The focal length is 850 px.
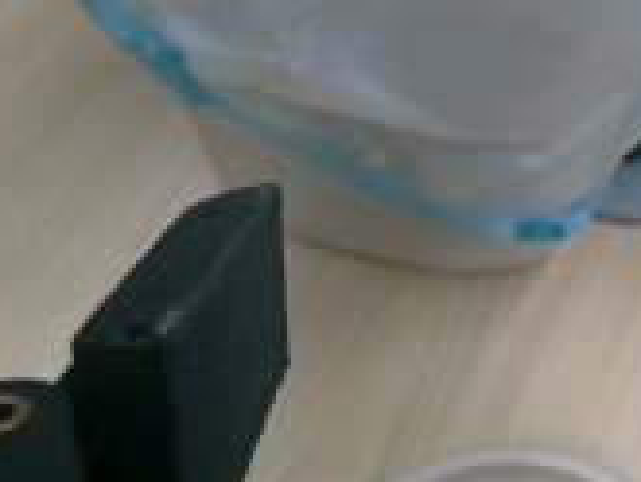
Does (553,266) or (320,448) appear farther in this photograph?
(553,266)

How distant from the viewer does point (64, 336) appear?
0.378 meters

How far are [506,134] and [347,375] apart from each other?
147mm

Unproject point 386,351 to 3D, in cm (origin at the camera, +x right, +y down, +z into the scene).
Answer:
(2.9, 4.6, 35.6)

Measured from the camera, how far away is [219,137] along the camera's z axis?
33.2 centimetres

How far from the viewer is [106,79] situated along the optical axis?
0.444 metres

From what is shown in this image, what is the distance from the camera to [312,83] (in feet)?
0.679

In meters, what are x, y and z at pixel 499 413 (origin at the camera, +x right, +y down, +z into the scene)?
(0.073, 0.070, 0.337)

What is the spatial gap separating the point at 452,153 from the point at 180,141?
201mm

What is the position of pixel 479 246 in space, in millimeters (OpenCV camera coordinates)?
(65, 2, 338)

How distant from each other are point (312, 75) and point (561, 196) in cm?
12.7

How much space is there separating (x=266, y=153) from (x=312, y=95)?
10.4 centimetres

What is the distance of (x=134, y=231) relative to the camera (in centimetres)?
39.9

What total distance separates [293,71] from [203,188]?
209mm

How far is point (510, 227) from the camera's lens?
298 millimetres

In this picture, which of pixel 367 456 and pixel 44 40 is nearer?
pixel 367 456

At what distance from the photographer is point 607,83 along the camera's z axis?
235mm

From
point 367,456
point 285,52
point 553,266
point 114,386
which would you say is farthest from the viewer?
point 553,266

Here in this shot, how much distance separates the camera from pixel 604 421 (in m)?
0.330

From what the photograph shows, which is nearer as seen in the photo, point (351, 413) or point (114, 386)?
point (114, 386)

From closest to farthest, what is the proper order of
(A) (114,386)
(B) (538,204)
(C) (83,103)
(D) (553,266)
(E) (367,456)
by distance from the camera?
1. (A) (114,386)
2. (B) (538,204)
3. (E) (367,456)
4. (D) (553,266)
5. (C) (83,103)

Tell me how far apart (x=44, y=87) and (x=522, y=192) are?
0.271m

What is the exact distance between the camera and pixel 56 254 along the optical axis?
0.398 metres
